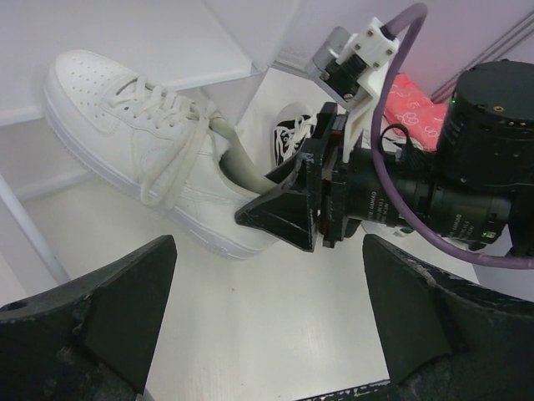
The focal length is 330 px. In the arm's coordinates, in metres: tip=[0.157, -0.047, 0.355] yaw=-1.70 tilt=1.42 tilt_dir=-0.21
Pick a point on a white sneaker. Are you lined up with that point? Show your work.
White sneaker: at (139, 134)
Where the gripper would land if it went straight down: (142, 335)
Error right in the image ≈ -0.062 m
Error up in the image ≈ 0.129 m
Image right, in the arm's axes = (cos(yaw), sin(yaw)) = (cos(-1.70), sin(-1.70)) = (-0.129, -0.992)
Image up, in the arm's axes = (-sin(yaw), cos(yaw)) = (0.992, -0.129)
Move = error right × image right + error up × image up = -0.062 × (-0.129, -0.992) + 0.129 × (0.992, -0.129) = (0.136, 0.045) m
New position = tip + move = (0.157, -0.047) + (0.136, 0.045) = (0.293, -0.002) m
Distance to move = √(0.136² + 0.045²) = 0.143 m
Lined up (within 0.02 m)? 0.143 ≥ 0.02, so no
